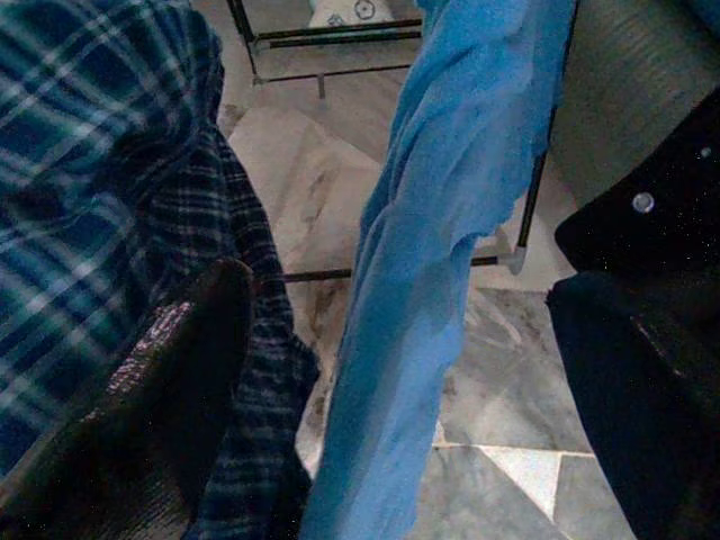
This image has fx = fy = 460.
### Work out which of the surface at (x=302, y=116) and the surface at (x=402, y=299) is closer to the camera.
the surface at (x=402, y=299)

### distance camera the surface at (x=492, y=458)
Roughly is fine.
I'd say 74 cm.

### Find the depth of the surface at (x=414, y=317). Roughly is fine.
10 cm from the camera.

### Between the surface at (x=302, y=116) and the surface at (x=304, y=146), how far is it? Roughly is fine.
Somewhere around 10 cm.

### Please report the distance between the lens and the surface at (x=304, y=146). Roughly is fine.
Close to 104 cm.

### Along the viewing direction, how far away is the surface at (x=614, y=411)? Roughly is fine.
Approximately 8 cm.

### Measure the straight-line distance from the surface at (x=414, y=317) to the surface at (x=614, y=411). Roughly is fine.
Just about 4 cm.

